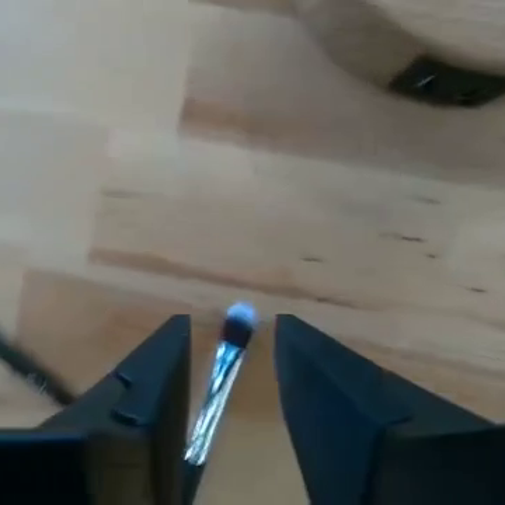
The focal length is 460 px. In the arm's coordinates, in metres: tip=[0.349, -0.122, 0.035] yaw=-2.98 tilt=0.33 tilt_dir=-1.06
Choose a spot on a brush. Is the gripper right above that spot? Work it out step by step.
Brush: at (219, 378)
Spot straight below the gripper: (244, 303)
Error right in the picture ≈ -0.008 m
Error up in the picture ≈ -0.025 m
Picture right, in the arm's axes = (cos(yaw), sin(yaw)) = (cos(-2.98), sin(-2.98)) = (-0.987, -0.161)
Picture up, in the arm's axes = (-sin(yaw), cos(yaw)) = (0.161, -0.987)
Move = error right × picture right + error up × picture up = -0.008 × (-0.987, -0.161) + (-0.025) × (0.161, -0.987) = (0.004, 0.026) m
Target = tip + move = (0.349, -0.122) + (0.004, 0.026) = (0.353, -0.096) m
Distance to move = √(0.004² + 0.026²) = 0.026 m
Lined up (within 0.02 m)? 0.026 ≥ 0.02, so no
